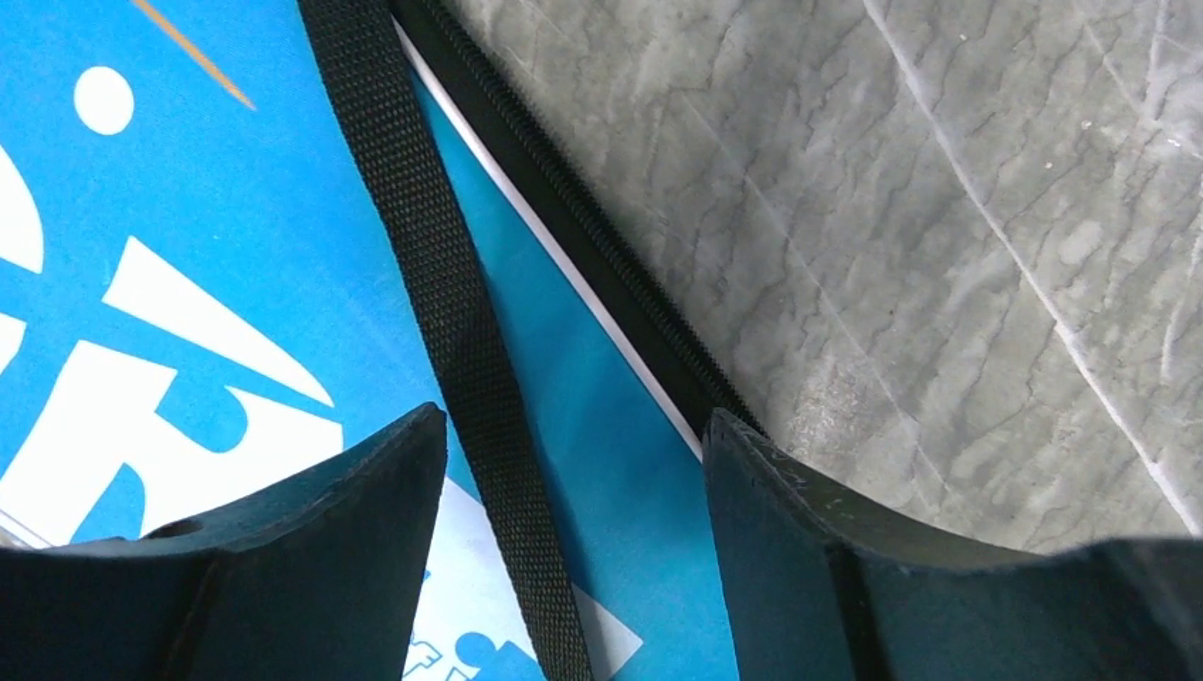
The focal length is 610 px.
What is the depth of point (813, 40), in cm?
13.5
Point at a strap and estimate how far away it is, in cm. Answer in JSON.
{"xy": [348, 31], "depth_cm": 13.5}
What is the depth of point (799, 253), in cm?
14.7
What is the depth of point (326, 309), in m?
0.155
